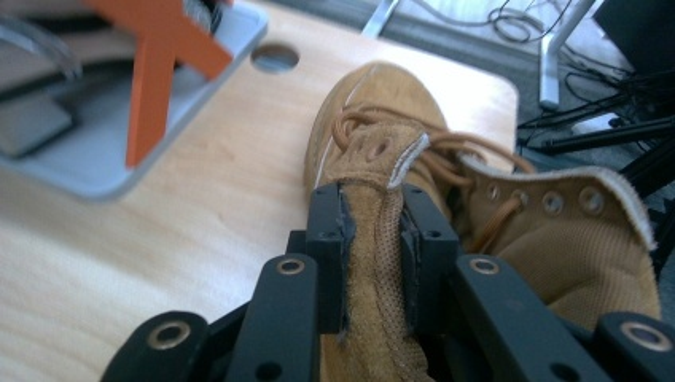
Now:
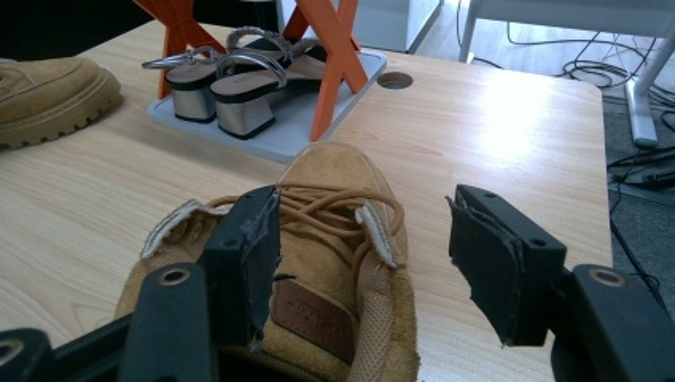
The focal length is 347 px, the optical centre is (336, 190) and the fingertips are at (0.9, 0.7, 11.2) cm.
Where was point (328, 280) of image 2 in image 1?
out of view
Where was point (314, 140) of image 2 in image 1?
[134, 165]
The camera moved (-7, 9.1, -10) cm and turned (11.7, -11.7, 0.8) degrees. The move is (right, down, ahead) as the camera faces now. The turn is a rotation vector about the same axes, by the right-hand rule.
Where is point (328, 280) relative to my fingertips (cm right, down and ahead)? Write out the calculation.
Match in image 1: out of view, so can't triangulate
Estimated depth ≈ 17.4 cm
Right of the camera = (x − centre x) × depth ÷ focal length = (328 − 336) × 17.4 ÷ 347 = -0.4 cm
Down from the camera = (y − centre y) × depth ÷ focal length = (280 − 190) × 17.4 ÷ 347 = 4.5 cm
Offset = (right, down, depth) − fingertips = (-0.4, 4.5, 17.4) − (0.9, 0.7, 11.2) = (-1.3, 3.8, 6.2) cm
Between the fingers? no
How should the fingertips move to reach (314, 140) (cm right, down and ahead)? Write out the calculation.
Match in image 1: (134, 165)
Lens distortion: small
Without the rotation = (134, 165) rotated by (-11.7, 11.7, -0.8) degrees = (219, 238)
Disparity in y = 238 − 140 = 98 px
Pixels from centre = 238 − 190 = 48 px
Depth = (focal length × move down − pixels from centre × move ahead) ÷ disparity = (347 × 9.1 − 48 × (-10)) ÷ 98 = (3157.7 − (-480)) ÷ 98 = 3637.7 ÷ 98 = 37.1 cm
Right of the camera = (x − centre x) × depth ÷ focal length = (314 − 336) × 37.1 ÷ 347 = -2.4 cm
Down from the camera = (y − centre y) × depth ÷ focal length = (140 − 190) × 37.1 ÷ 347 = -5.3 cm
Offset = (right, down, depth) − fingertips = (-2.4, -5.3, 37.1) − (0.9, 0.7, 11.2) = (-3.3, -6.0, 25.9) cm
Between the fingers? no
